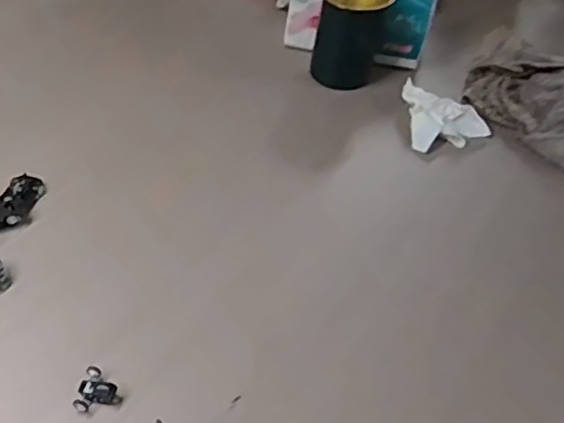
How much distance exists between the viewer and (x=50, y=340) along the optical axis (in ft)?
1.487

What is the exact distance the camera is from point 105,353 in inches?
17.76

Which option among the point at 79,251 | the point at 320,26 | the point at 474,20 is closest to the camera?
the point at 79,251

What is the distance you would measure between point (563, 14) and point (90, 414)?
0.826 meters

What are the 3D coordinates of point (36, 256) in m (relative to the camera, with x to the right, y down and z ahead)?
(-0.212, 0.039, 0.515)

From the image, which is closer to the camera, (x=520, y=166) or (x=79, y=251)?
(x=79, y=251)

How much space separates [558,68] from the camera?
2.386 ft

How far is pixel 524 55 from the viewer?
763 mm

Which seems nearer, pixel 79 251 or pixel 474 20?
pixel 79 251

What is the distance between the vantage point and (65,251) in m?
0.531

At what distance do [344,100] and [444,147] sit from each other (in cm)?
12.1

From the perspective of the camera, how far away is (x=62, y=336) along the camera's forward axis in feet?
1.499

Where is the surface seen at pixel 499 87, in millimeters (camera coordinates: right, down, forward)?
(224, -130, 727)

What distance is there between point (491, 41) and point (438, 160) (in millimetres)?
189

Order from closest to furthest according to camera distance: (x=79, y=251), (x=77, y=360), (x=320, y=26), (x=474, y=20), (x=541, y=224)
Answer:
(x=77, y=360) < (x=79, y=251) < (x=541, y=224) < (x=320, y=26) < (x=474, y=20)

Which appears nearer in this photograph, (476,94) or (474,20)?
(476,94)

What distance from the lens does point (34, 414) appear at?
403mm

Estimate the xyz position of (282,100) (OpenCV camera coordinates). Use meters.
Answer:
(-0.002, -0.122, 0.713)

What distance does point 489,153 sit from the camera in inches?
27.31

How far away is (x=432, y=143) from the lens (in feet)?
2.234

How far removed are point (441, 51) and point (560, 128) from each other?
186mm

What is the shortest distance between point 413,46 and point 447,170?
0.581ft

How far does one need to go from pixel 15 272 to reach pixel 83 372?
4.75 inches
